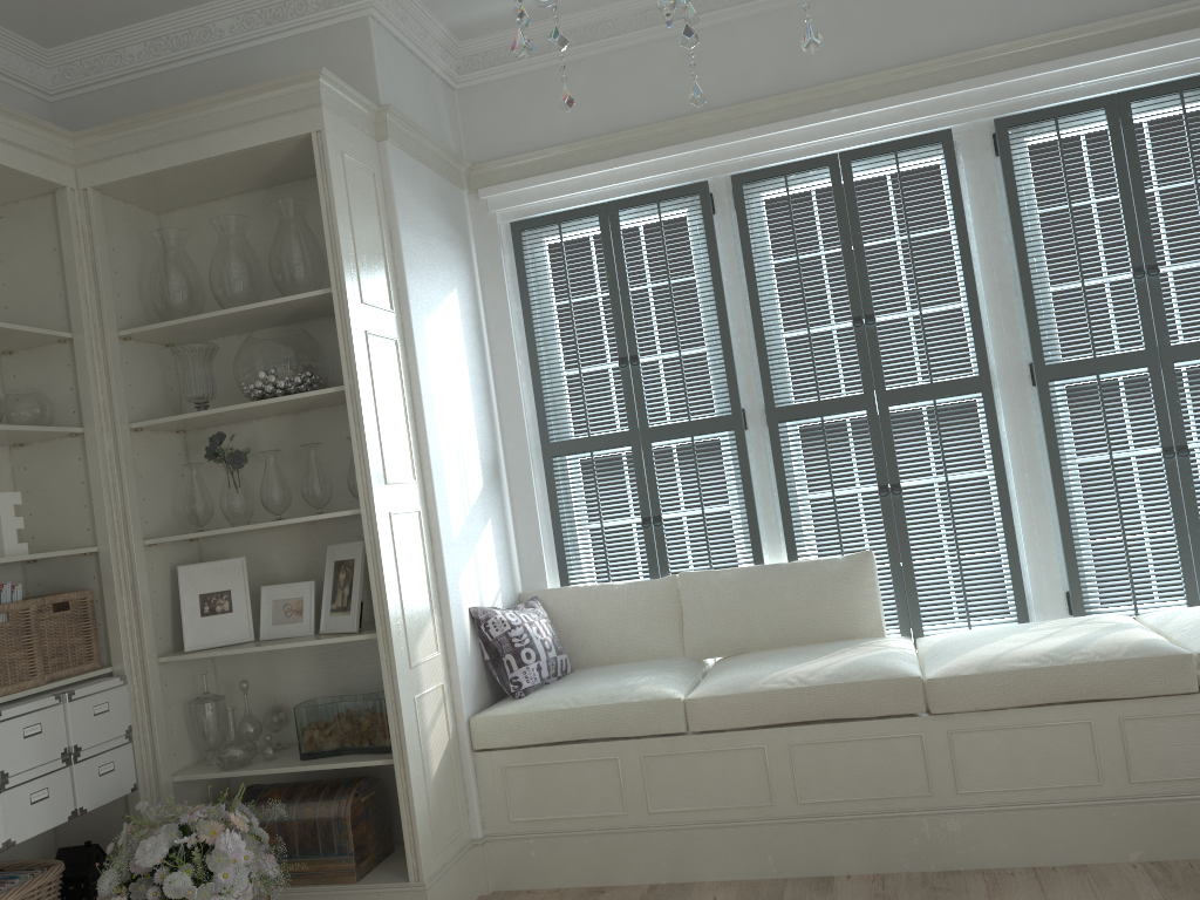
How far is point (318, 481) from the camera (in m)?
3.578
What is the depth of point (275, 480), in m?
3.618
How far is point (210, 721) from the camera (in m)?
3.625
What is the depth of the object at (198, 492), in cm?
375.0
